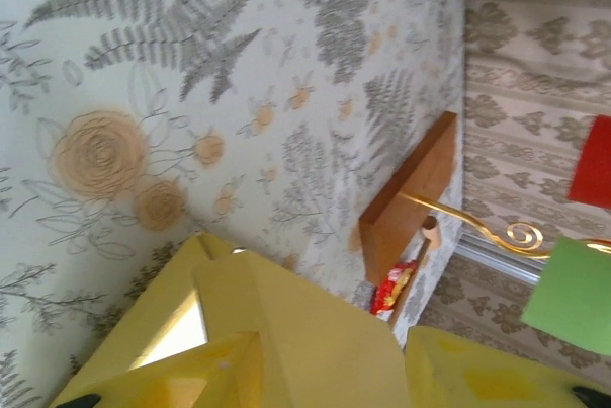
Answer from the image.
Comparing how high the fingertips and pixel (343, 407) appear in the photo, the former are higher.
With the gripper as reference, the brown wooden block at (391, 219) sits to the right.
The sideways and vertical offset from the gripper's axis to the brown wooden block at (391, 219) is 3 in right and 5 in down.
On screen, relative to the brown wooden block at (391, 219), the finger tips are lower.
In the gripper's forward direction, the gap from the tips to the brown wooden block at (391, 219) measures 13 in.
